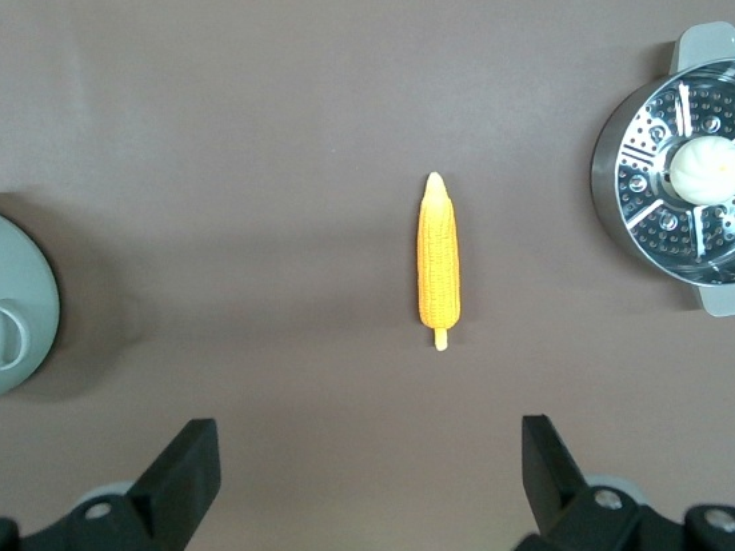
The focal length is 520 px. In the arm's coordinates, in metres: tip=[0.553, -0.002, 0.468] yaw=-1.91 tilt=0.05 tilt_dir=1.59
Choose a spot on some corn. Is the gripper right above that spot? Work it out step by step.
Corn: pixel (436, 224)
Going straight down, the gripper lands at: (412, 234)
Error right in the picture ≈ 0.029 m
Error up in the picture ≈ 0.014 m
Picture right, in the arm's axes = (cos(yaw), sin(yaw)) = (cos(-1.91), sin(-1.91)) = (-0.333, -0.943)
Picture up, in the arm's axes = (-sin(yaw), cos(yaw)) = (0.943, -0.333)
Move = error right · picture right + error up · picture up = 0.029 · (-0.333, -0.943) + 0.014 · (0.943, -0.333) = (0.004, -0.032) m
New position = tip + move = (0.553, -0.002) + (0.004, -0.032) = (0.557, -0.034) m
Distance to move = √(0.004² + (-0.032)²) = 0.032 m
Lined up (within 0.02 m)? 0.032 ≥ 0.02, so no
